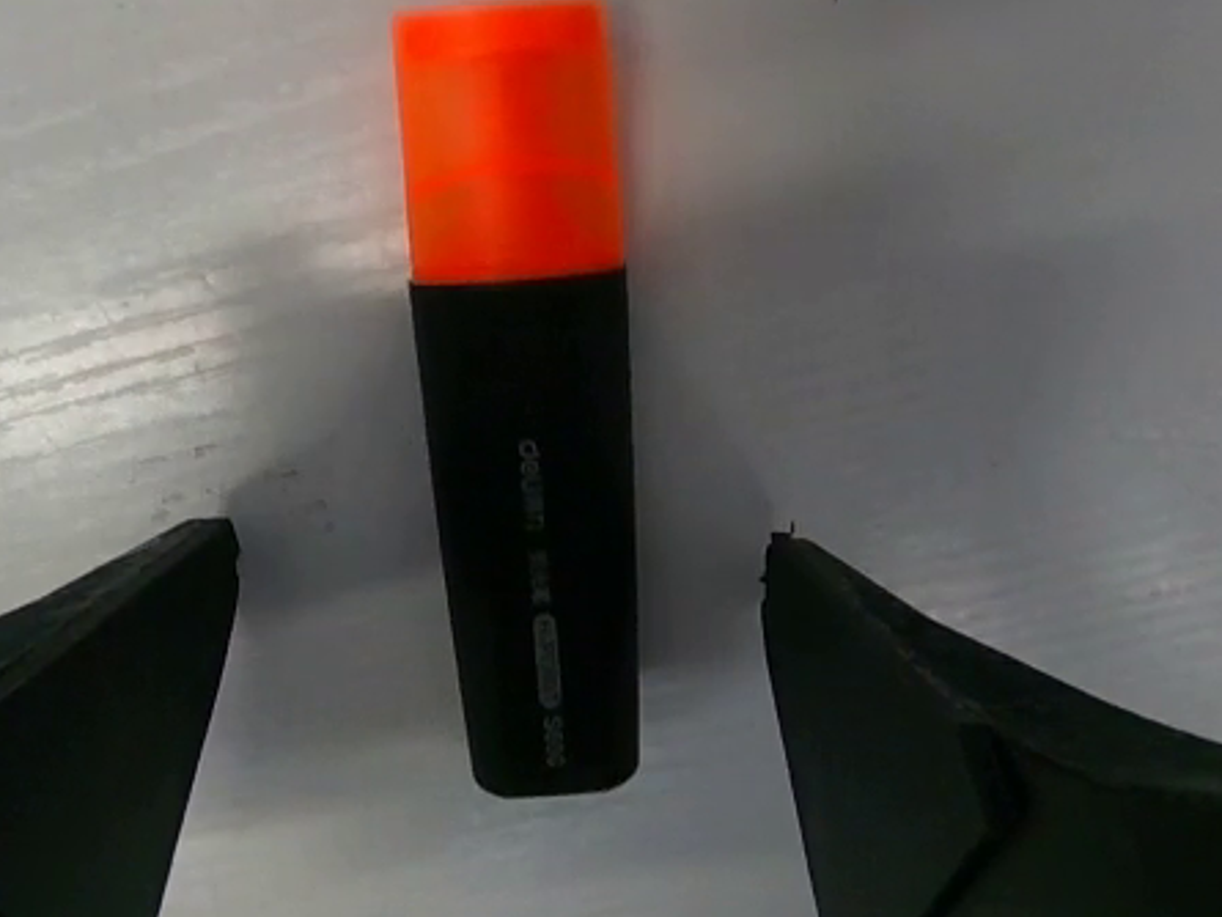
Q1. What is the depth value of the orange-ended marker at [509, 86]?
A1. 4.9 in

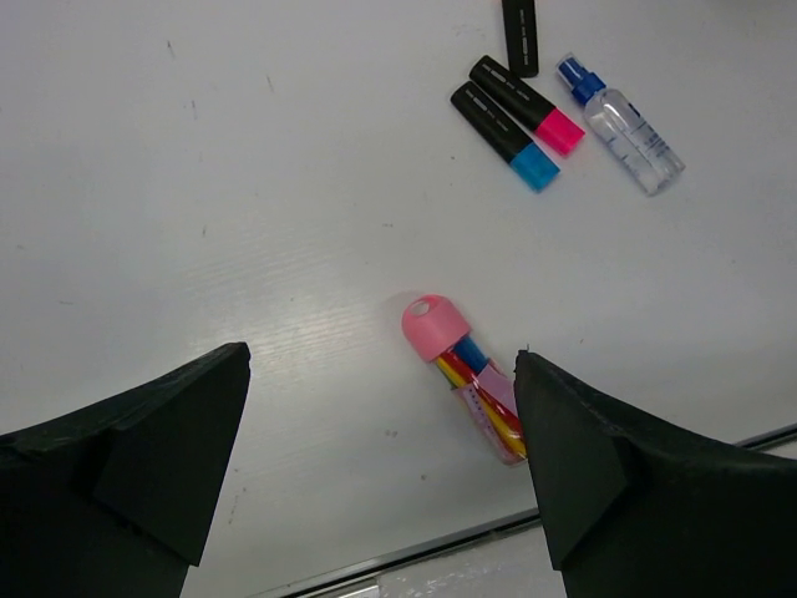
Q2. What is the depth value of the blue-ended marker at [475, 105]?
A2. 15.3 in

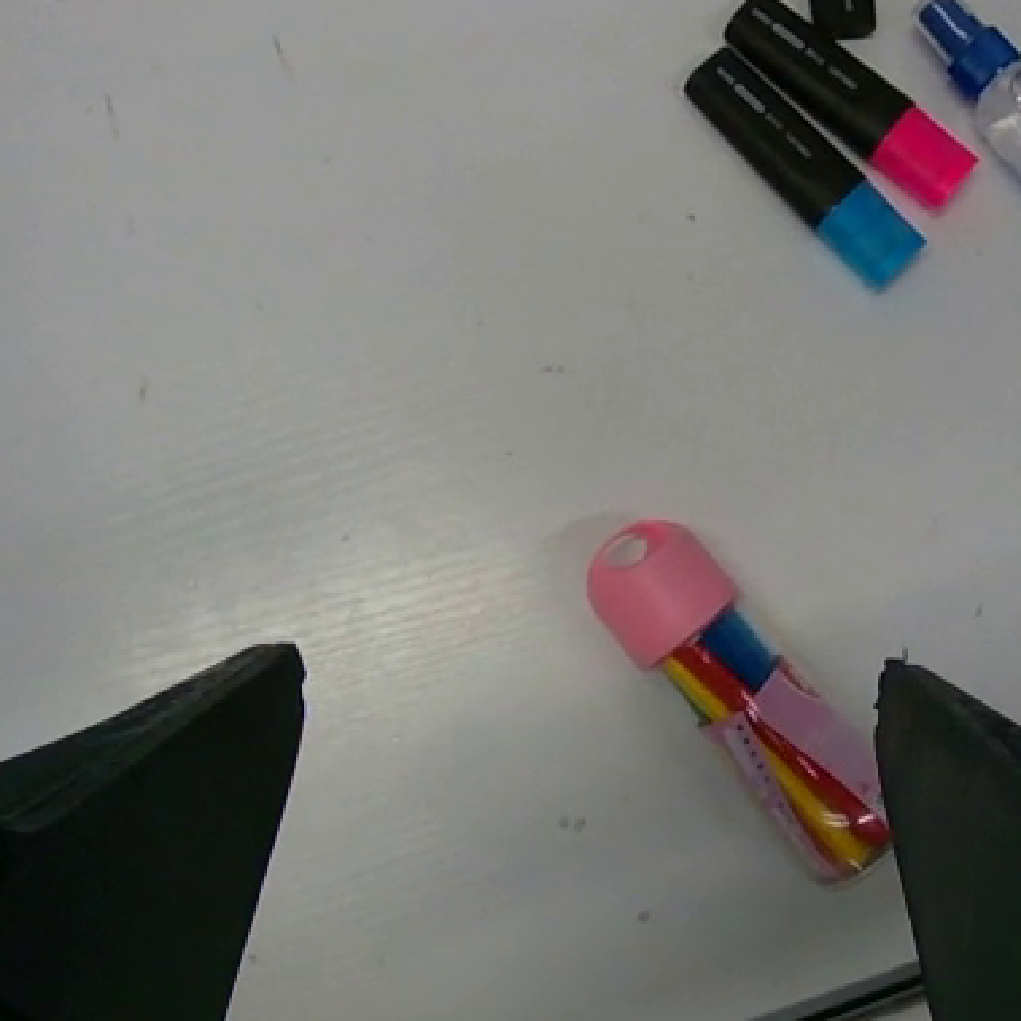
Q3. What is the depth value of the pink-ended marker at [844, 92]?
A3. 15.1 in

